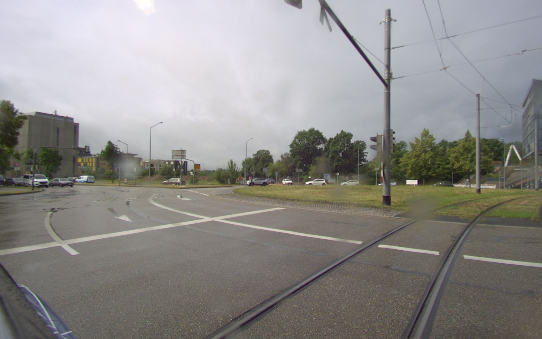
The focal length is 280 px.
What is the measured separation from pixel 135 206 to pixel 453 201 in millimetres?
18151

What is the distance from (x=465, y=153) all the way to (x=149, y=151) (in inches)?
2504

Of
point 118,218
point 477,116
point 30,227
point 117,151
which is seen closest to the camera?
point 30,227

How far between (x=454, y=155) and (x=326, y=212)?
63587 mm

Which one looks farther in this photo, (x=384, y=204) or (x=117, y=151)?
(x=117, y=151)

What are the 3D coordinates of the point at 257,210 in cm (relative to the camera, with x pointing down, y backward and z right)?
(183, -1281, -41)

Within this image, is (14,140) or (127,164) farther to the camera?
(127,164)

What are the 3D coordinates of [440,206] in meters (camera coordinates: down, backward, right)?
(1.77, -13.36, 8.25)

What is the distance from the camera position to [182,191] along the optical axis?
1408 inches

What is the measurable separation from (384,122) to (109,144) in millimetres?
73844

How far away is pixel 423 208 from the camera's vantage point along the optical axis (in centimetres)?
1262

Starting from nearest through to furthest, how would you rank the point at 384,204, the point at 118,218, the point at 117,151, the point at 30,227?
the point at 30,227 → the point at 118,218 → the point at 384,204 → the point at 117,151

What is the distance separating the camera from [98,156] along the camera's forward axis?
2720 inches

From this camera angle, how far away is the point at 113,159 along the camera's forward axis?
69.9 m

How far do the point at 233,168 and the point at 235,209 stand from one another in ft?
192

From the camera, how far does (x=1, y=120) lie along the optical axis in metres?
23.5

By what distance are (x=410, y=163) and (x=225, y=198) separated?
58.7 m

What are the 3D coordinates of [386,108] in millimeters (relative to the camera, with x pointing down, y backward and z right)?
(-2622, -12556, 5358)

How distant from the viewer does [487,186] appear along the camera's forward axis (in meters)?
73.8

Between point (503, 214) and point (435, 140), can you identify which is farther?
point (435, 140)

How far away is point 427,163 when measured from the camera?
2415 inches

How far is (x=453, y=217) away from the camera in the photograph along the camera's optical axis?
10136mm

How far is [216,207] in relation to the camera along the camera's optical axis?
14289 mm
